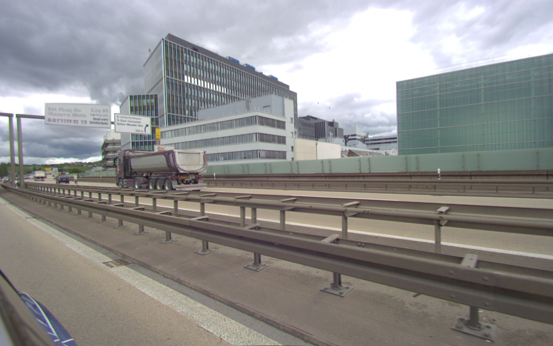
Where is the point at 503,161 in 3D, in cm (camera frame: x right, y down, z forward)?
(1156, -49, 1437)

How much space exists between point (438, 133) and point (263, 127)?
35111 mm

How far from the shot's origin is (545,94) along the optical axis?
35222mm

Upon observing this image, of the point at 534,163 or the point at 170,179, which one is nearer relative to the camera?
the point at 534,163

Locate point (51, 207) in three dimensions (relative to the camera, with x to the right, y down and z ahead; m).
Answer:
(-10.08, 1.58, 13.16)

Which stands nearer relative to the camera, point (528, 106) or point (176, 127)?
point (528, 106)

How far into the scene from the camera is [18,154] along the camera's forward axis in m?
29.6

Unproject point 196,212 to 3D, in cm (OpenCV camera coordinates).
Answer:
(-227, 118, 860)

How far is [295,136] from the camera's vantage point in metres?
77.0

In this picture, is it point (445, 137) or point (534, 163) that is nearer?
point (534, 163)

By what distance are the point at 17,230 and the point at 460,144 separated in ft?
153

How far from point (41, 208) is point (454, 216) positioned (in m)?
15.8

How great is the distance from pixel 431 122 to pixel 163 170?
38436 mm

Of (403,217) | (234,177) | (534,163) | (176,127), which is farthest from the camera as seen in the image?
(176,127)

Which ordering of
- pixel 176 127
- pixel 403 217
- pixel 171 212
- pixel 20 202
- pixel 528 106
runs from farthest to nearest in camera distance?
pixel 176 127 > pixel 528 106 > pixel 20 202 > pixel 171 212 > pixel 403 217

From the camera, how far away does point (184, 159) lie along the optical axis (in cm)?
1827

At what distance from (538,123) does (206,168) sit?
4140 cm

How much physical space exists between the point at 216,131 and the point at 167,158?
169ft

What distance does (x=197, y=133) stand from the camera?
74.3 m

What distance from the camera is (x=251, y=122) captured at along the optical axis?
64276 mm

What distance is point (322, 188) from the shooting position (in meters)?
20.8

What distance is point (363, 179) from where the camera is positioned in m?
19.3

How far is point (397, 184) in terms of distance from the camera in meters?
16.6
